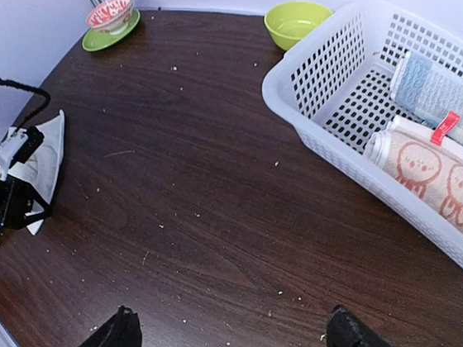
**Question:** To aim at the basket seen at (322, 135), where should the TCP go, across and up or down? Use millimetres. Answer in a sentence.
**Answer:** For a straight-on approach to the basket seen at (322, 135), shift the end effector 78 mm to the right and 27 mm up.

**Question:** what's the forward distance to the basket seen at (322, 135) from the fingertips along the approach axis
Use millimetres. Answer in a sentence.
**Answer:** Projected onto the approach axis, the distance from the fingertips to the basket seen at (322, 135) comes to 157 mm.

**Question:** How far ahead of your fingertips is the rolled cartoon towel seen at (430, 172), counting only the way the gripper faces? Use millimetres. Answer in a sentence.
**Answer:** The forward distance from the fingertips along the approach axis to the rolled cartoon towel seen at (430, 172) is 148 mm.

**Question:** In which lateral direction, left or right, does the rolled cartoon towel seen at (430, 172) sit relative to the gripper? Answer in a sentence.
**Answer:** Compared with the jaws, the rolled cartoon towel seen at (430, 172) is off to the right.

